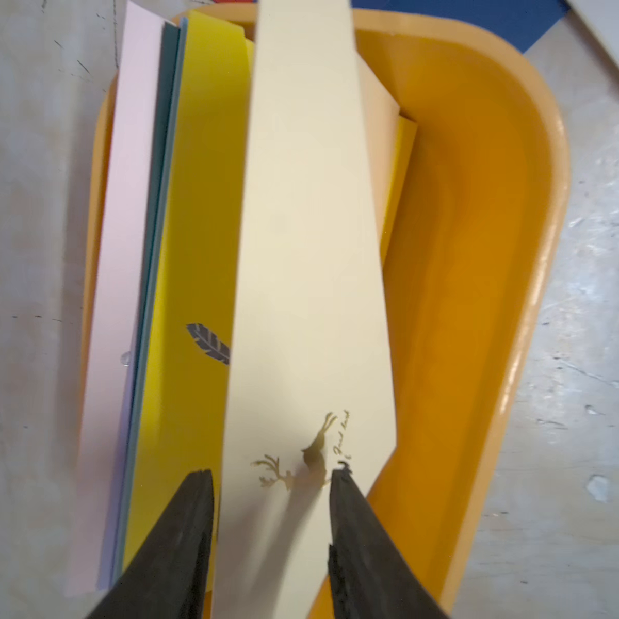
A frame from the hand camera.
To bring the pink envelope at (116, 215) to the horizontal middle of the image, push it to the right.
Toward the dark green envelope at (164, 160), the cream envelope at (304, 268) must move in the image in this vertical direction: up.
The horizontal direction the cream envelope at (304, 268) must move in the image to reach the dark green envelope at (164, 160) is left.
